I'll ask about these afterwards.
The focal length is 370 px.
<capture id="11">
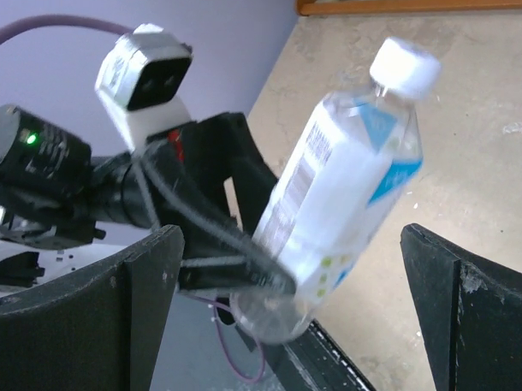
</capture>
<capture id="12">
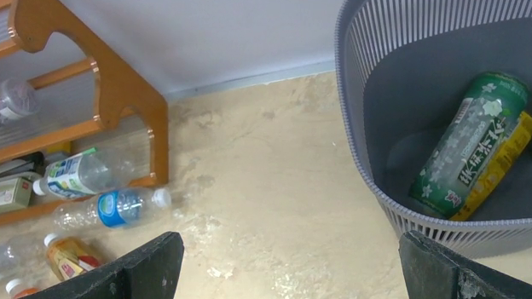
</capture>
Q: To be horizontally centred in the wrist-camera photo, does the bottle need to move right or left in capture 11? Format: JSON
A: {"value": "left"}
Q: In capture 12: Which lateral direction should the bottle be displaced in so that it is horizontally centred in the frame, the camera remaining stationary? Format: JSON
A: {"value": "right"}
